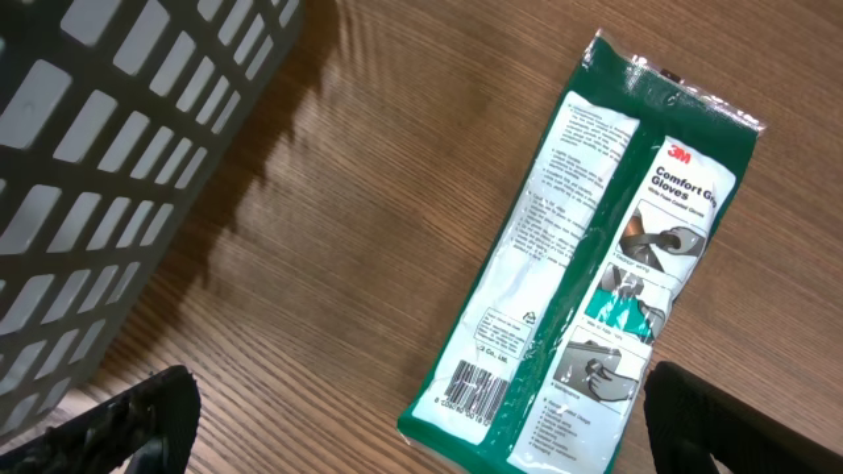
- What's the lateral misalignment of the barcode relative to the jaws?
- 3.3 centimeters right
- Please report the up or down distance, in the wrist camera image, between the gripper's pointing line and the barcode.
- 13.2 centimeters down
